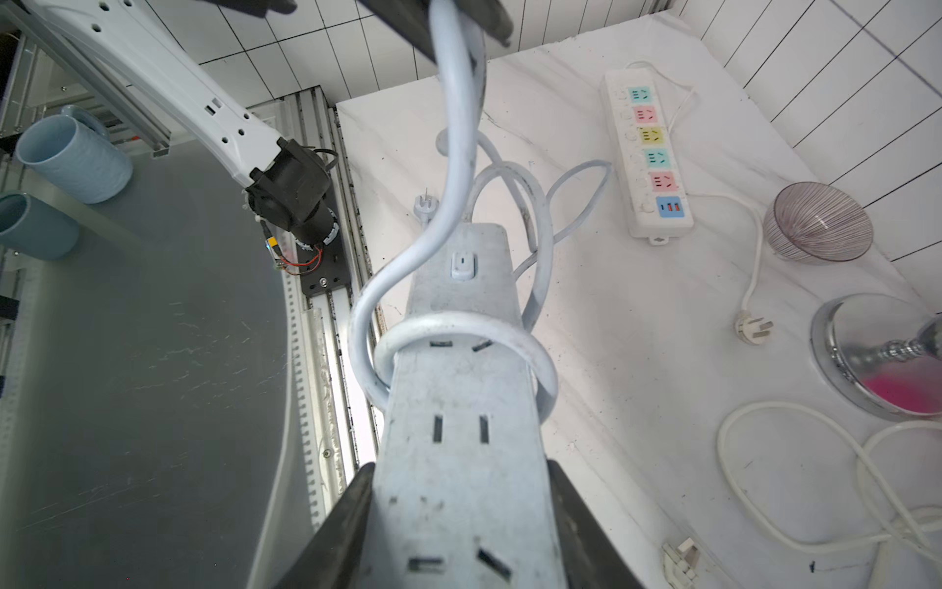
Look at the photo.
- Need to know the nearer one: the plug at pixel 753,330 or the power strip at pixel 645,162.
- the plug
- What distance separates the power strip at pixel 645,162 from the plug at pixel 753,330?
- That's roughly 26.2 centimeters.
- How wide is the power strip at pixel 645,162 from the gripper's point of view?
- 8.7 centimeters
